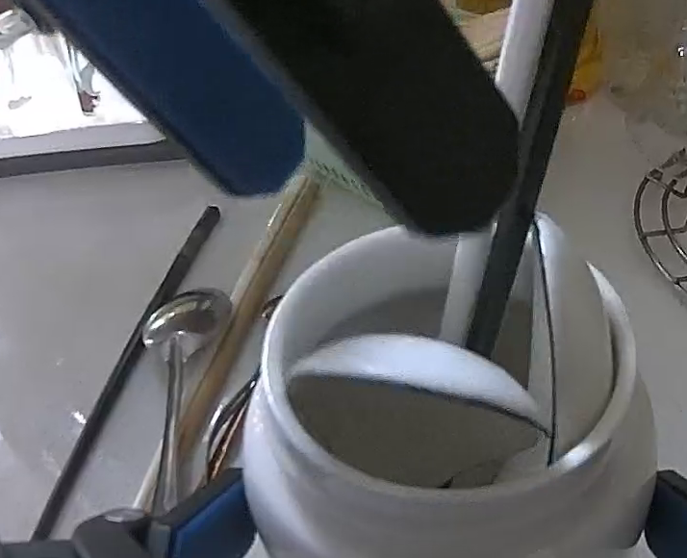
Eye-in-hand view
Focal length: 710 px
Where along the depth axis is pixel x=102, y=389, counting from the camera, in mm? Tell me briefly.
Pixel x=102, y=389 is at a depth of 292 millimetres.
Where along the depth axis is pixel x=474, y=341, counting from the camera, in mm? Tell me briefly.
Pixel x=474, y=341 is at a depth of 126 millimetres.
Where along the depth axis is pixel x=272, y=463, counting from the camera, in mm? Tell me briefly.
Pixel x=272, y=463 is at a depth of 109 millimetres.
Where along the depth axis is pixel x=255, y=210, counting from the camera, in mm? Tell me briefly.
Pixel x=255, y=210 is at a depth of 373 millimetres.
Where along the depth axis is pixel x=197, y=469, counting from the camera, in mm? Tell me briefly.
Pixel x=197, y=469 is at a depth of 255 millimetres.
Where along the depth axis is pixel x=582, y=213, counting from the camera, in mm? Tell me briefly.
Pixel x=582, y=213 is at a depth of 345 millimetres.
